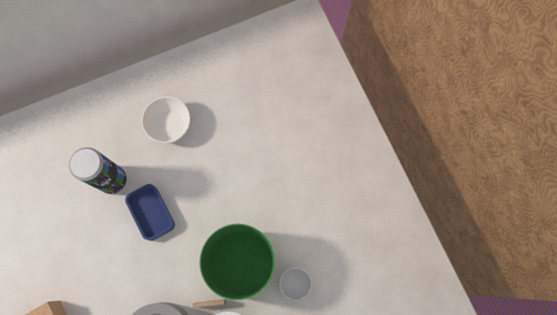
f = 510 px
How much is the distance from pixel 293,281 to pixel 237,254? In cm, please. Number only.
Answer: 10.6
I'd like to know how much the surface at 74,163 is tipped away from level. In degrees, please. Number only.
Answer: 1
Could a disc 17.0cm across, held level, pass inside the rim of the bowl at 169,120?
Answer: No.
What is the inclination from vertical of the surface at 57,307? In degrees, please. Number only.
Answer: 0
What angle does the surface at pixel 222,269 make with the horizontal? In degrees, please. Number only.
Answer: 0
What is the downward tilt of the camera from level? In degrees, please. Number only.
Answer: 76
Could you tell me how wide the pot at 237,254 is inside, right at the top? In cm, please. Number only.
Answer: 11.2
